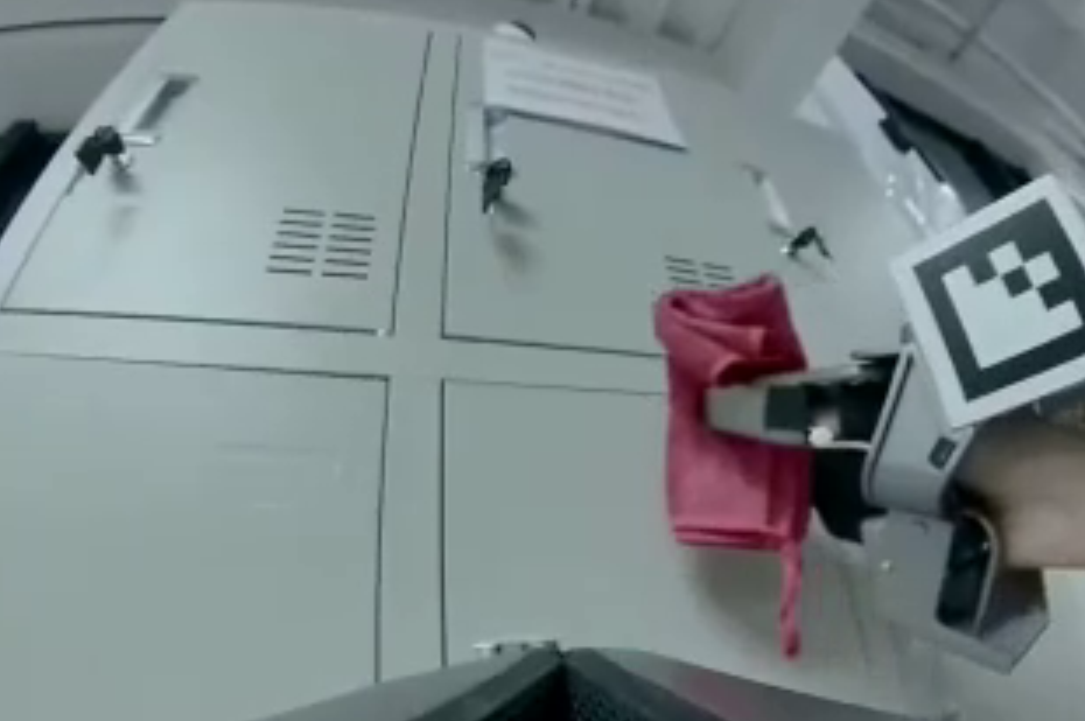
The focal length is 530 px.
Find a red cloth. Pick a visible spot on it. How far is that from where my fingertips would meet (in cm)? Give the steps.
Where the fingertips would meet: pixel (584, 636), depth ≈ 11.0 cm
Red cloth: pixel (733, 491), depth ≈ 25.2 cm
Ahead = object depth − fingertip depth = 25.2 − 11.0 = 14.2 cm
Right of the fingertips ≈ 8.4 cm
Down from the fingertips ≈ -0.4 cm
Straight-line distance = √(ahead² + right² + down²) = √(14.2² + 8.4² + (-0.4)²) = 16.5 cm
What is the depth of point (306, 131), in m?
0.384
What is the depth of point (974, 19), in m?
3.020
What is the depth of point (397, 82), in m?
0.450
